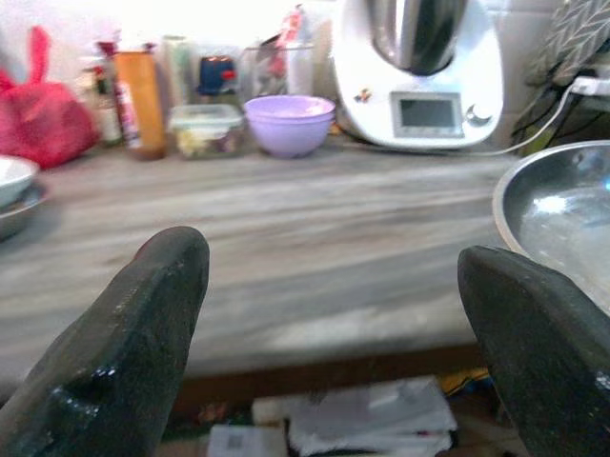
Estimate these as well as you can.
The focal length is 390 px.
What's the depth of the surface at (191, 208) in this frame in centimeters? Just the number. 43.2
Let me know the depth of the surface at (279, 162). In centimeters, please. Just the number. 59.1
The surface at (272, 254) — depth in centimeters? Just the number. 34.3
